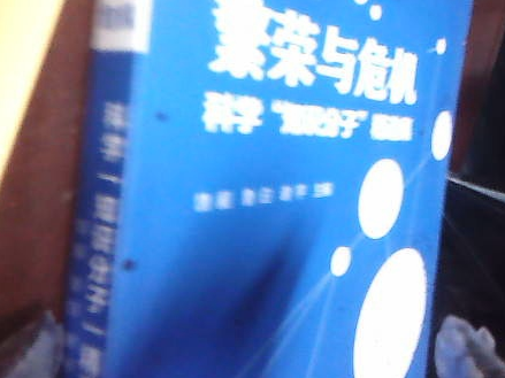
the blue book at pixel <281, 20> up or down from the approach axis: Up.
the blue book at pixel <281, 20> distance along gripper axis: 6.1cm.
